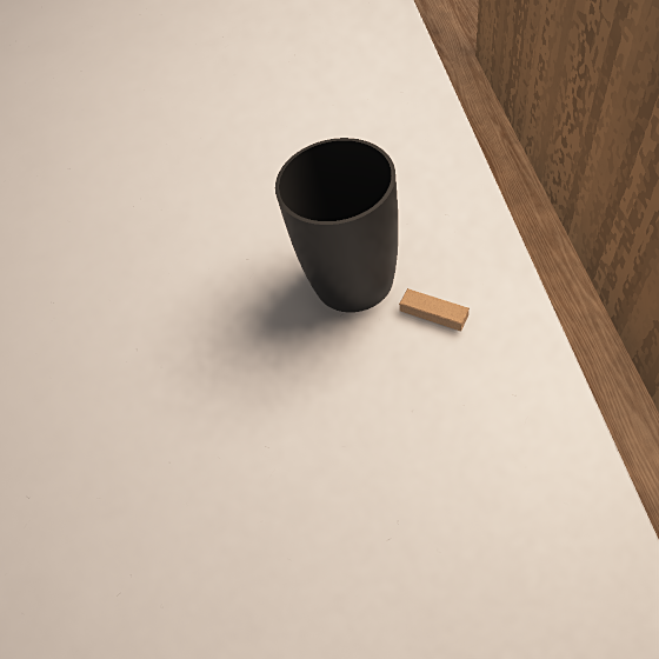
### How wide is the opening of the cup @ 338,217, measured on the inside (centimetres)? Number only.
8.8

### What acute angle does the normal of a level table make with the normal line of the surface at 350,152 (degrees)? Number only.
90

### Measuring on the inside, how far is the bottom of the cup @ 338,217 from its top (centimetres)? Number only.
12.2

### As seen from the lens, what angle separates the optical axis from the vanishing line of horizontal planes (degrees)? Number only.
56

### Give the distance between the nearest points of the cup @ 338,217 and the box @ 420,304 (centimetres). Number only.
1.5

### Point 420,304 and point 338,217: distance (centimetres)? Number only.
11.3

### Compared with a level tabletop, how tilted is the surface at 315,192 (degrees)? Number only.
88

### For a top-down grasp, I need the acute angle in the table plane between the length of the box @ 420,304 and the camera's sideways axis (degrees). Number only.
28

